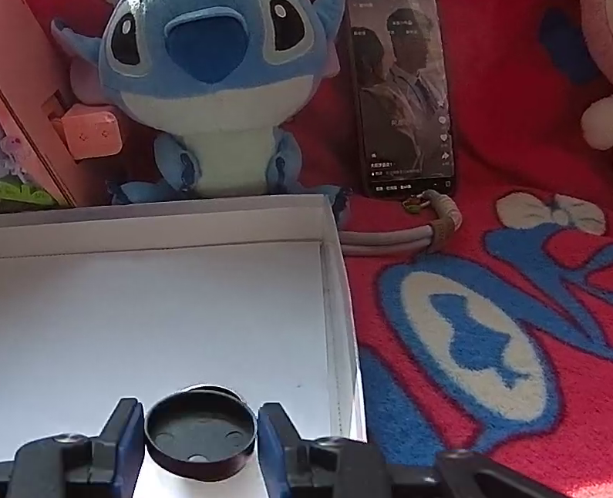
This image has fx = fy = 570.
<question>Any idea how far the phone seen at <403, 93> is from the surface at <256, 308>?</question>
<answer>Looks like 21.2 centimeters.</answer>
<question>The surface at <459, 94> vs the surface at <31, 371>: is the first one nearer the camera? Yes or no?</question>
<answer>no</answer>
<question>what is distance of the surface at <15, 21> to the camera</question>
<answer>Around 34.8 centimeters.</answer>
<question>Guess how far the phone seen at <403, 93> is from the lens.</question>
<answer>It's 42.3 centimeters away.</answer>
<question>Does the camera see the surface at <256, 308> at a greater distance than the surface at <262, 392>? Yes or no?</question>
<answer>yes</answer>
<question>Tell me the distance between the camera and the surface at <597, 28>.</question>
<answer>The surface at <597, 28> sits about 38.8 centimeters away.</answer>
